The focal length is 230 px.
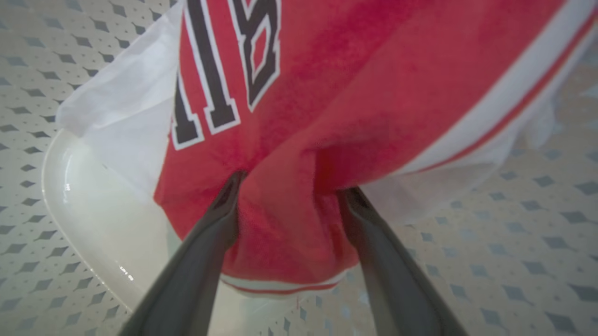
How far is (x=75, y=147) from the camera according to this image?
15.4cm

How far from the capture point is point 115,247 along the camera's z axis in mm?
166

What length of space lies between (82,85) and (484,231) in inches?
9.26

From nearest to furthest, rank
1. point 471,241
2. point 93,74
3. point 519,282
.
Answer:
point 519,282, point 471,241, point 93,74

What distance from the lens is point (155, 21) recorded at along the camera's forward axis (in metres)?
0.135

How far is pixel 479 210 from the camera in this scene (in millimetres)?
112

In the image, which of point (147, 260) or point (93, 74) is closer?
point (93, 74)

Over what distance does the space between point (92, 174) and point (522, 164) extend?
0.267 m

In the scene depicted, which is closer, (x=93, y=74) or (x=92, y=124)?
(x=93, y=74)

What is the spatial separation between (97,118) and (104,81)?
0.097 ft

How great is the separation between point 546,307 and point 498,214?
4.2cm

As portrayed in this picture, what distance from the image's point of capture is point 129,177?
17.1 cm

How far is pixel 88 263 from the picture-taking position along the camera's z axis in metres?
0.147

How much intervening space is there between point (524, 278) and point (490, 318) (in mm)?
20

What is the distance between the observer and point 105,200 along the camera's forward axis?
0.169m

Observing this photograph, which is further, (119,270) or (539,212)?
(119,270)

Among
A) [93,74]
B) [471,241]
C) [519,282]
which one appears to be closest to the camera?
[519,282]

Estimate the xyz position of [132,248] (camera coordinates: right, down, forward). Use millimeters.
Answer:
(-129, 66, 171)

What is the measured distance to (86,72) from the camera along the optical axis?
0.129 meters

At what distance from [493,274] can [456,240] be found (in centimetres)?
2.4

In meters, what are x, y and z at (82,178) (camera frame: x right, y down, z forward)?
(-0.160, 0.012, 0.161)

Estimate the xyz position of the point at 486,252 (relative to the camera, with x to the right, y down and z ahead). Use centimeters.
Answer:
(8.3, 4.0, 9.9)

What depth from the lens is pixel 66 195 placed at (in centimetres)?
15.4
